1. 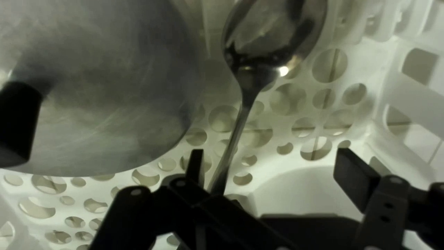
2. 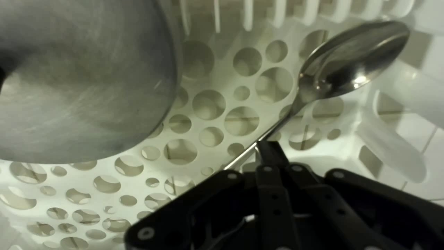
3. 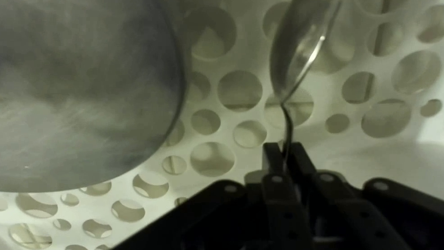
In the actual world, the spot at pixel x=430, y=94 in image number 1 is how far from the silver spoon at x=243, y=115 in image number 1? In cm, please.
10.7 cm
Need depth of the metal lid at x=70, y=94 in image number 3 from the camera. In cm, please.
12.4 cm
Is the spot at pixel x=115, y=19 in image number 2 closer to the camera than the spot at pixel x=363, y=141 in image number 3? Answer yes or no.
yes
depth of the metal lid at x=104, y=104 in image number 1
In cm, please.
12.1 cm
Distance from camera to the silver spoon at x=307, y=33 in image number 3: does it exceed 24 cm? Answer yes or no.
no
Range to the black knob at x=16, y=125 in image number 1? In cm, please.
9.8 cm
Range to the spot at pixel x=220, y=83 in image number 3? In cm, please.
16.2 cm
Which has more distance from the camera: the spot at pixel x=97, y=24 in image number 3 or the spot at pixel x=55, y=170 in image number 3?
the spot at pixel x=55, y=170 in image number 3
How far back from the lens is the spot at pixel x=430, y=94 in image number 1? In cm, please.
13.9 cm
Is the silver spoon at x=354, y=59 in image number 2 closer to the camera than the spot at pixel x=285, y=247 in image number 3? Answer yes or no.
no
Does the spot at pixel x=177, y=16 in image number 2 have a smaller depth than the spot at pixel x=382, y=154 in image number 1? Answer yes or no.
yes
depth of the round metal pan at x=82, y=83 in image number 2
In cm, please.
11.3 cm
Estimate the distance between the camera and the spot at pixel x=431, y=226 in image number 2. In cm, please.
8.9 cm
